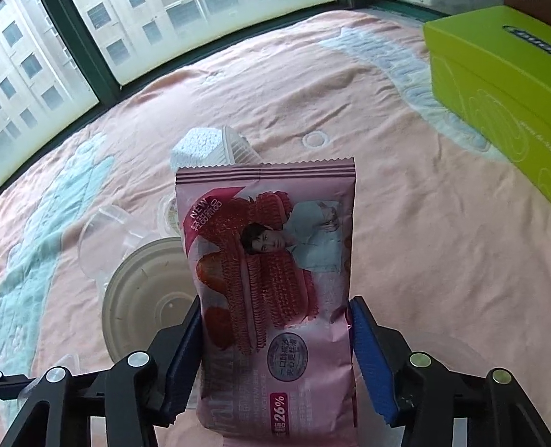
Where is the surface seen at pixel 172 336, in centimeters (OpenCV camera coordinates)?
(-3.5, 3.8, 9.0)

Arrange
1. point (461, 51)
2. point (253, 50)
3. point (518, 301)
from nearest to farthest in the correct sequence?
point (518, 301), point (461, 51), point (253, 50)

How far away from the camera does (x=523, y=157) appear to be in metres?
0.170

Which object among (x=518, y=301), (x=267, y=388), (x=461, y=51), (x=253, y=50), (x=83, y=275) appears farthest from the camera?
(x=253, y=50)

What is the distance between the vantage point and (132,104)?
19.08 inches

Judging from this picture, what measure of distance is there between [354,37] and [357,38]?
0.41 inches

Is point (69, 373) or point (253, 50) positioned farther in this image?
point (253, 50)

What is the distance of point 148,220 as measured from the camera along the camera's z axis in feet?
0.878

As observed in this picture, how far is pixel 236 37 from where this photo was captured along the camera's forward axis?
557 mm

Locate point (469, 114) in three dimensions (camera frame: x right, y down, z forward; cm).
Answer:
(18.2, -10.3, 21.9)

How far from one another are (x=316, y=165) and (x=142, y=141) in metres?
0.341

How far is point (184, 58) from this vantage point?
553mm

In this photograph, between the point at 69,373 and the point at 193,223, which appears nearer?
the point at 69,373

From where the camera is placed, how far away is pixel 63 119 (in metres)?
0.531

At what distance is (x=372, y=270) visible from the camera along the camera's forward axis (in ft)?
0.577

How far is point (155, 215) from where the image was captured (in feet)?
0.882

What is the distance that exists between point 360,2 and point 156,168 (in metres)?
0.631

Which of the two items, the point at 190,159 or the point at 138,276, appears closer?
the point at 138,276

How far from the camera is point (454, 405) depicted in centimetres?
5.8

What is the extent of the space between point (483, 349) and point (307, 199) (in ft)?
0.428

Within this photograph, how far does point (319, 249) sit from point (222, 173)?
5.2 centimetres

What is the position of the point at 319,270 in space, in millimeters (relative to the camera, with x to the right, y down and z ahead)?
(17, 18, 114)

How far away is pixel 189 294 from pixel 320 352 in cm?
8.3
